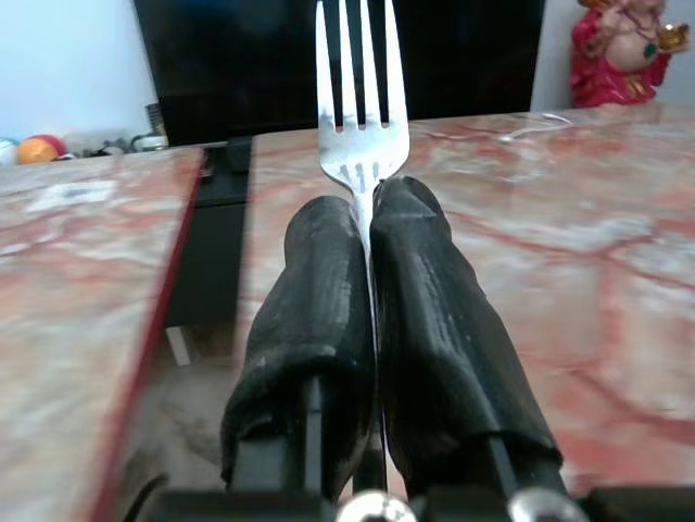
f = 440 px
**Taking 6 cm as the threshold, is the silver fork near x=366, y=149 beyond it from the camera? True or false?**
True.

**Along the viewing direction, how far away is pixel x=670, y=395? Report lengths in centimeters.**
25.5 cm or so.

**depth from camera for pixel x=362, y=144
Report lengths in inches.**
4.5 in, roughly.

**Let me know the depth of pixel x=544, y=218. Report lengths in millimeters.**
474 mm or so.

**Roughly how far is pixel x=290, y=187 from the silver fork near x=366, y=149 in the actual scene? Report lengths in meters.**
0.497 m

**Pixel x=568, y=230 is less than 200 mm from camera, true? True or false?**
False.

